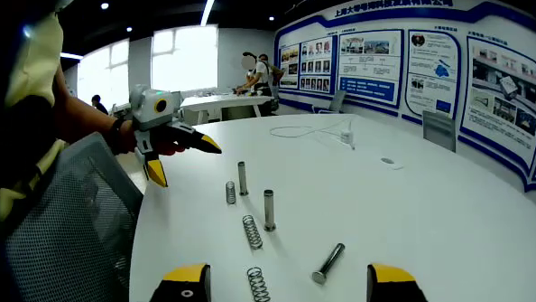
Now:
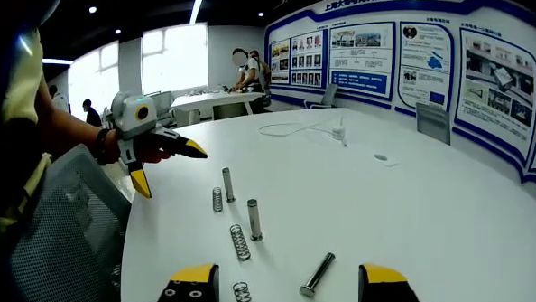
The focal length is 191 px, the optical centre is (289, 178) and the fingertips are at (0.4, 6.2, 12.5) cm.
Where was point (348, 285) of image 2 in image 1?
[356, 278]
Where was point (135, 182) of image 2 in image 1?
[152, 171]
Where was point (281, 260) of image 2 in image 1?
[293, 250]
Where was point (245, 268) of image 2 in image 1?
[257, 257]
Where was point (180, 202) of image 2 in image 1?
[193, 195]
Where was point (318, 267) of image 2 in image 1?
[329, 256]
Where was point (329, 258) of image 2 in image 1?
[339, 248]
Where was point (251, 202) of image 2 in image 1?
[267, 191]
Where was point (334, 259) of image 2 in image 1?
[343, 249]
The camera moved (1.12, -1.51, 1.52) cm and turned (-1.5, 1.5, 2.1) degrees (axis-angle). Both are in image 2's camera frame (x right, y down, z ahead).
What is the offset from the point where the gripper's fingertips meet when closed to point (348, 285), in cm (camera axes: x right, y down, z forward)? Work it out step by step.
Match in image 1: (356, 278)
Lens distortion: too large to triangulate
Estimated depth: about 17.6 cm
Right of the camera: about 6.4 cm
Down from the camera: about 11.6 cm
Offset = (right, down, depth) - fingertips = (6.4, 11.6, 17.6) - (0.4, 6.2, 12.5) = (6.0, 5.4, 5.1) cm
Would the fingertips close on that exact spot? no
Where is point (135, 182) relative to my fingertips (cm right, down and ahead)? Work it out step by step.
Match in image 1: (152, 171)
Lens distortion: too large to triangulate
Estimated depth: about 20.1 cm
Right of the camera: about -21.3 cm
Down from the camera: about 0.6 cm
Offset = (right, down, depth) - fingertips = (-21.3, 0.6, 20.1) - (0.4, 6.2, 12.5) = (-21.7, -5.6, 7.6) cm
Would the fingertips close on that exact spot? no
